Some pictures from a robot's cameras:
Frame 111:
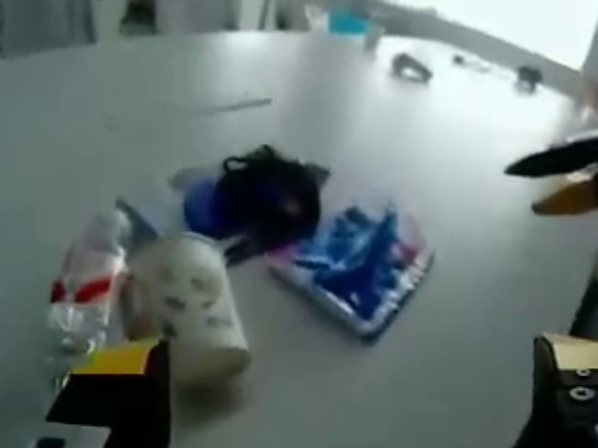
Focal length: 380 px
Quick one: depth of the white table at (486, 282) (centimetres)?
34.9 centimetres

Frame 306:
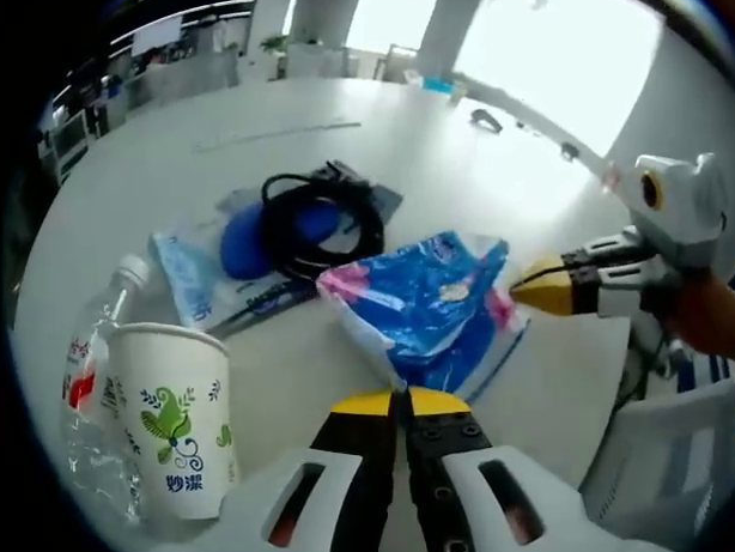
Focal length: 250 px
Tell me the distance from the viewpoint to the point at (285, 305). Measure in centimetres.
16.9 centimetres

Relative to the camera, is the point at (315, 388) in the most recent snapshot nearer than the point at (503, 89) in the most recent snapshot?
yes

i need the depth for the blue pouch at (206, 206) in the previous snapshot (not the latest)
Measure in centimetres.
36.8 centimetres

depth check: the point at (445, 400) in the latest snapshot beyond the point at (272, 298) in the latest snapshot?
no

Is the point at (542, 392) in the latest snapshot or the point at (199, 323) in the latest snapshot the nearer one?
the point at (199, 323) in the latest snapshot

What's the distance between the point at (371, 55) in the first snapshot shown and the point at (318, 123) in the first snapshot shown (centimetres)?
70.0 centimetres

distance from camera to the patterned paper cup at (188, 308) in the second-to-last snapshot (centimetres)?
21.3 centimetres

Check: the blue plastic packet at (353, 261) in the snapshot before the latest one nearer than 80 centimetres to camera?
yes

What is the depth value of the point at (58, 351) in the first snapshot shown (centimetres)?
22.7 centimetres

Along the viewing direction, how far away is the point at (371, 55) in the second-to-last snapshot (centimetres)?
115.8 centimetres

